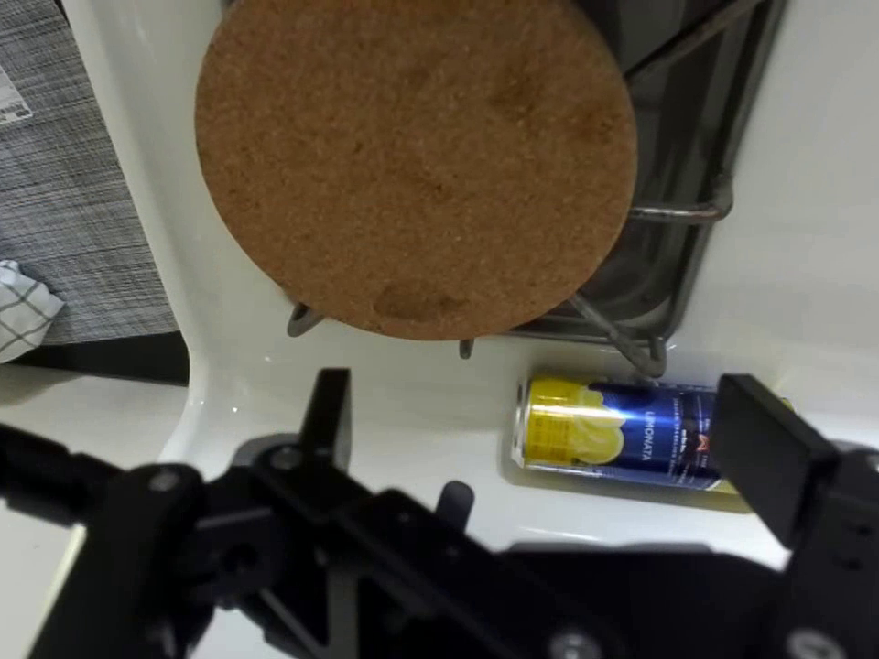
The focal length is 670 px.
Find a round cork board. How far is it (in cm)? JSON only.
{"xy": [415, 174], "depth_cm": 28.1}
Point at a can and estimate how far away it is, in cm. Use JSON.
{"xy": [613, 432], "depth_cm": 36.9}
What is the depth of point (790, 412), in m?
0.137
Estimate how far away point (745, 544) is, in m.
0.394
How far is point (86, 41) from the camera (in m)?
0.296
